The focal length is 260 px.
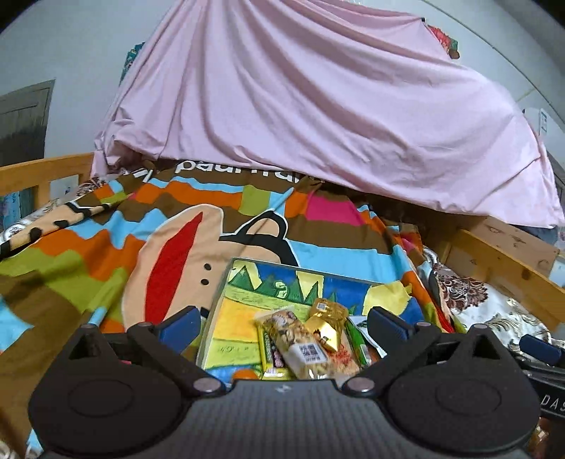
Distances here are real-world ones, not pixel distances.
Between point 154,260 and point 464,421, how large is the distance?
0.451 metres

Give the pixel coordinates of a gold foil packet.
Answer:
(326, 316)

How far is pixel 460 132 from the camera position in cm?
55.1

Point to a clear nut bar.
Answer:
(299, 341)

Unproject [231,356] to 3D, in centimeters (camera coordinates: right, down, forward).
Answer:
(-7.1, 14.9, 32.5)

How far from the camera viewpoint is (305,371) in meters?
0.274

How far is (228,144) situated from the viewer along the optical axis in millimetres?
650

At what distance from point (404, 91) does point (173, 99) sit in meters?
0.705

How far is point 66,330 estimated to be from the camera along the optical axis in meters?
0.214

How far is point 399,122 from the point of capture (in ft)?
1.941

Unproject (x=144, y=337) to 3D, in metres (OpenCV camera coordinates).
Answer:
(-0.052, 0.034, 0.083)

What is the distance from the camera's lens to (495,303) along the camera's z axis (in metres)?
0.398

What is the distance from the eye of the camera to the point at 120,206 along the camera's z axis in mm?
476

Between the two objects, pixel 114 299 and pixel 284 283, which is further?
pixel 284 283

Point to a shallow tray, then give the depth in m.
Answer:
(244, 275), 0.464 m

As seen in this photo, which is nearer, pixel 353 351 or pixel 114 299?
pixel 114 299

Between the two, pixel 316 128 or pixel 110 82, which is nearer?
pixel 316 128

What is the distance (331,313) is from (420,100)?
24.32 inches

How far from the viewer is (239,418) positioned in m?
0.048

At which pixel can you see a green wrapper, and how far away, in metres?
(356, 339), 0.357 metres

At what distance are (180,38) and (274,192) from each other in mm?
702
